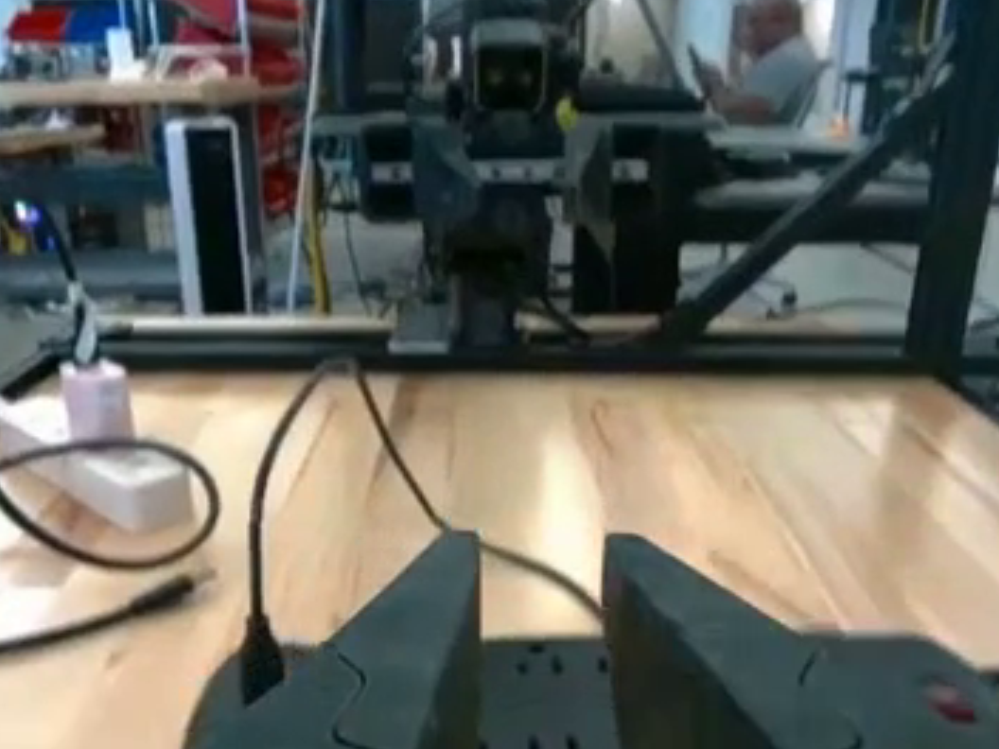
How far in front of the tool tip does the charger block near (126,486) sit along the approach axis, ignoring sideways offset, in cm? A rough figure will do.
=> Looks like 31 cm.
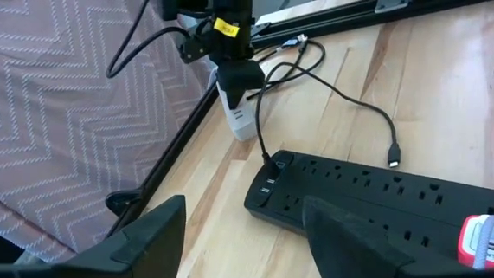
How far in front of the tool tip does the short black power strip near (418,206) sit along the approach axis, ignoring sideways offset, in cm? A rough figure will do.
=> Looks like 13 cm.
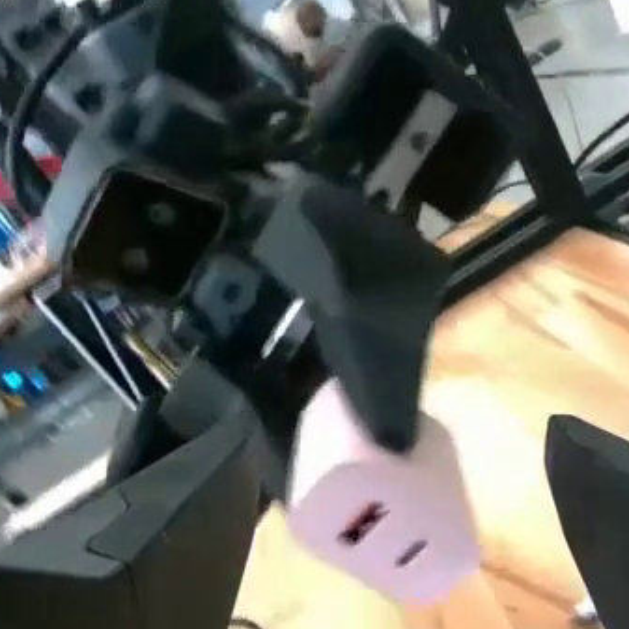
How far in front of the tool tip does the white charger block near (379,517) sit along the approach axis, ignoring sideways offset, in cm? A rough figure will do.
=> Looks like 1 cm.
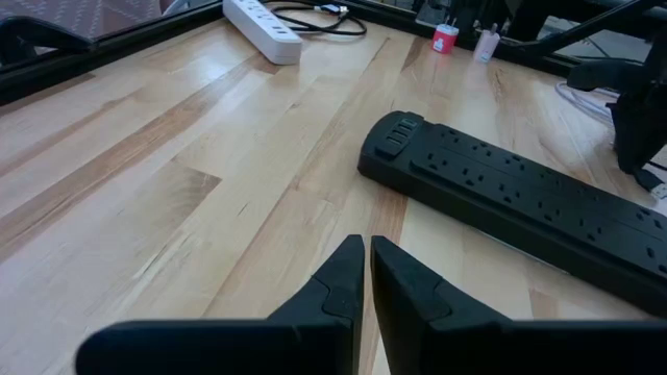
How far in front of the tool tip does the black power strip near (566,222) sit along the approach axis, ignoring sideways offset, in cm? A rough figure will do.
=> Looks like 14 cm.
